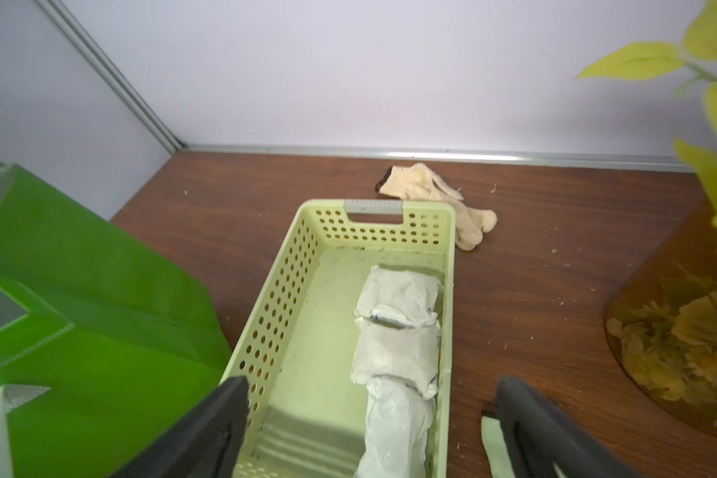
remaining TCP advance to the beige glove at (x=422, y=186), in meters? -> 0.379m forward.
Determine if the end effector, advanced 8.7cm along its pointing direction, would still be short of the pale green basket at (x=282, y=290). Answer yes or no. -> yes
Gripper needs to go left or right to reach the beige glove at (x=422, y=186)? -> Right.
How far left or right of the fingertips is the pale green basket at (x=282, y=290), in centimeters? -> 10.0cm left, approximately.
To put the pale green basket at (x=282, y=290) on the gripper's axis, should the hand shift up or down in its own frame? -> The gripper should go down.
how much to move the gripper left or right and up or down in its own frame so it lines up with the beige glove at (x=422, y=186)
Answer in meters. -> Move 0.104m right and 0.039m down.
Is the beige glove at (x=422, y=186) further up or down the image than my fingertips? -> The beige glove at (x=422, y=186) is further up in the image.
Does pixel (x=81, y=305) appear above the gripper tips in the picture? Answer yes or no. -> Yes.
